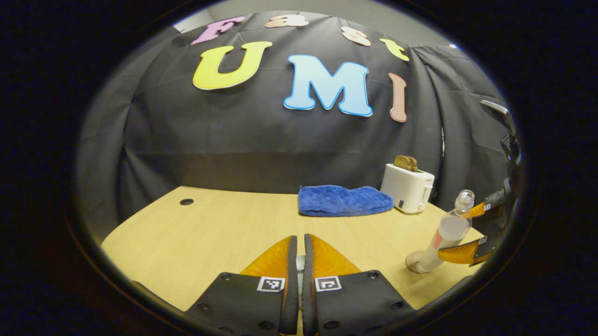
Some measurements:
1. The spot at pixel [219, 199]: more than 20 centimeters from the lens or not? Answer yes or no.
Yes.
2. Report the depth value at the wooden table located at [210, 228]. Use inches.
The depth is 12.5 inches.
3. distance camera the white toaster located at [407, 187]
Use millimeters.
It's roughly 423 millimeters from the lens.
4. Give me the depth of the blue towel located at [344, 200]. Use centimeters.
I'd say 50.3 centimeters.
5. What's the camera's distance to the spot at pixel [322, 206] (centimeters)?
I'd estimate 45.2 centimeters.
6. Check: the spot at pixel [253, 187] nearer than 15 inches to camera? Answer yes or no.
No.
